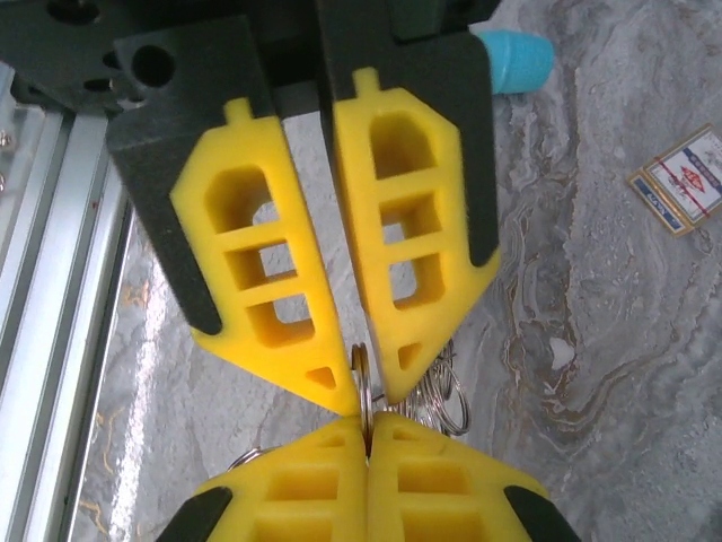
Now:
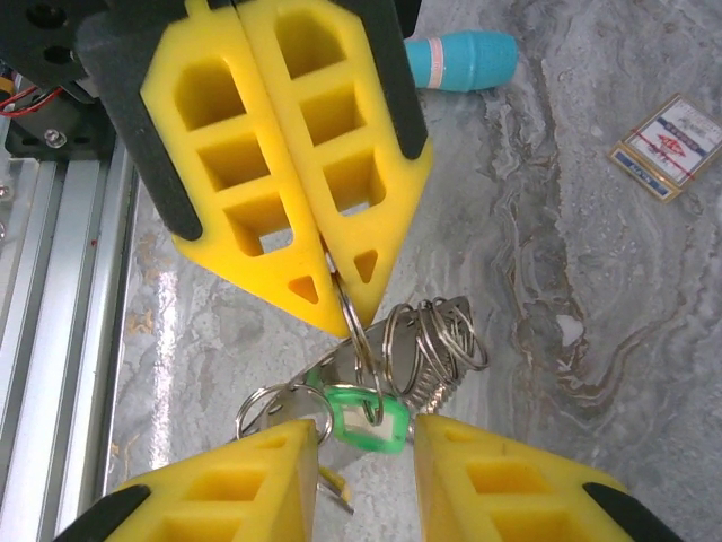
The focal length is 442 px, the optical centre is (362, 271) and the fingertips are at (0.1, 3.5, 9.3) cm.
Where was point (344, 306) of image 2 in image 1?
[362, 388]
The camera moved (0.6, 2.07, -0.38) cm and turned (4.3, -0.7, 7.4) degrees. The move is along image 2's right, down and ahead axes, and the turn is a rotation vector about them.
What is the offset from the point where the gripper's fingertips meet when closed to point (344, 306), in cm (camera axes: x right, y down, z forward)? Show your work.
Same point in image 1: (362, 388)
Lens distortion: small
Without the rotation = (362, 388) rotated by (-4.3, 0.7, -7.4) degrees = (385, 423)
Disparity in y = 423 - 306 = 117 px
Pixels from centre = 423 - 271 = 152 px
Depth = (focal length * move down - pixels from centre * move ahead) / disparity = (442 * 2.07 - 152 * (-0.38)) / 117 = (914.94 - (-57.76)) / 117 = 972.7 / 117 = 8.3 cm
Right of the camera = (x - centre x) * depth / focal length = (344 - 362) * 8.3 / 442 = -0.3 cm
Down from the camera = (y - centre y) * depth / focal length = (306 - 271) * 8.3 / 442 = 0.7 cm
From the fingertips = (right, down, depth) - fingertips = (-0.3, 0.7, 8.3) - (0.1, 3.5, 9.3) = (-0.4, -2.8, -1.0) cm
Would the fingertips close on that exact spot? no
